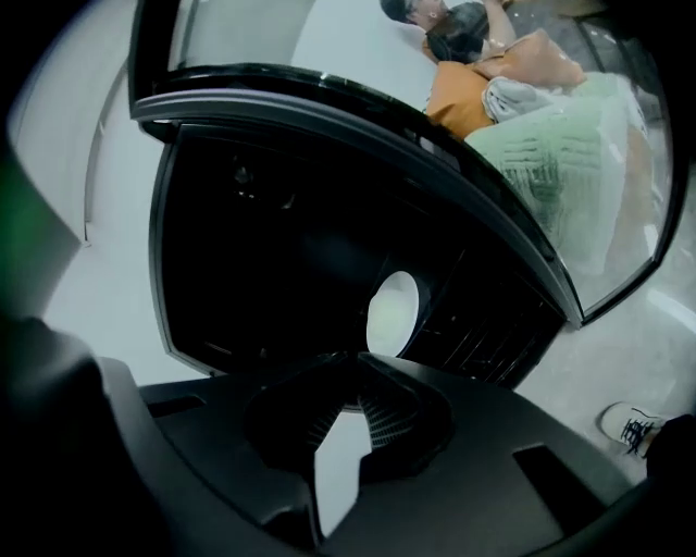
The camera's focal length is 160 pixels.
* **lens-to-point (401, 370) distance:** 7.6 centimetres
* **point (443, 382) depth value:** 5.9 centimetres
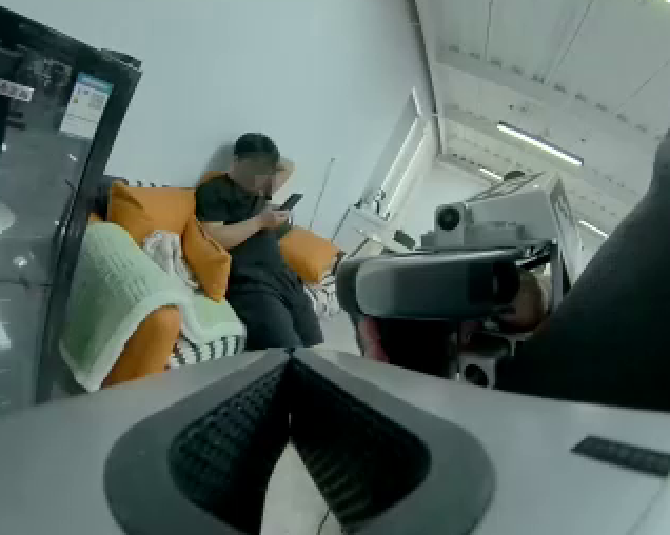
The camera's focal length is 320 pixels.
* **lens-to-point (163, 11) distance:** 75.2 centimetres
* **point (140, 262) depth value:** 75.4 centimetres
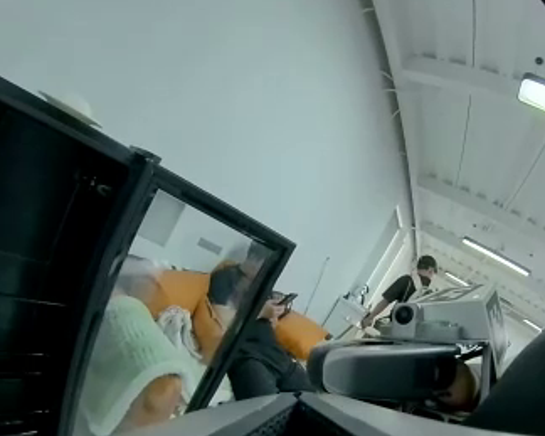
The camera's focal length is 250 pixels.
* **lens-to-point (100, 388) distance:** 57.8 centimetres
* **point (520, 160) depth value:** 189.7 centimetres
